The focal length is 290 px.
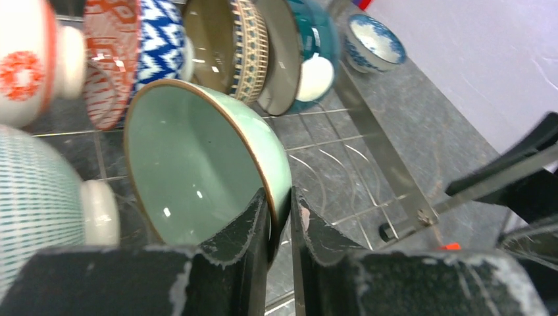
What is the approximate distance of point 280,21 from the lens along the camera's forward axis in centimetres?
23.9

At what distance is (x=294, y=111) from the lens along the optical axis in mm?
274

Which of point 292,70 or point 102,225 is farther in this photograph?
point 292,70

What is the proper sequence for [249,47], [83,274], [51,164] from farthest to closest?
1. [249,47]
2. [51,164]
3. [83,274]

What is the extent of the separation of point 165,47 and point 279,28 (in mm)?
103

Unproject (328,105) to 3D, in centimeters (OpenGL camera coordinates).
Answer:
(6.5, 7.9, -41.6)

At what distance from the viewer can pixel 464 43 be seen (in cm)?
57.3

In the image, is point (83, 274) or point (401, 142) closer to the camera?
point (83, 274)

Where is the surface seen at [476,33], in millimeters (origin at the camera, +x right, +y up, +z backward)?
(380, 248, -555)

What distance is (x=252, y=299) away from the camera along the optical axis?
0.07 meters

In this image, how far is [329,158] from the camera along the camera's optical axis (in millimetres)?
363

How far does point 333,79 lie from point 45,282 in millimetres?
256

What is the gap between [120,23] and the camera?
0.23 m

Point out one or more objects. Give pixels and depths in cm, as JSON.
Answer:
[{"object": "pale green bowl", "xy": [191, 151], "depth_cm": 19.4}]

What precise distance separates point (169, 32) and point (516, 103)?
2.123ft

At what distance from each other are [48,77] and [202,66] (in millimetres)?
129

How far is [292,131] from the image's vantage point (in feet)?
1.18

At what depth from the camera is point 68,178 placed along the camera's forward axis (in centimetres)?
13.1
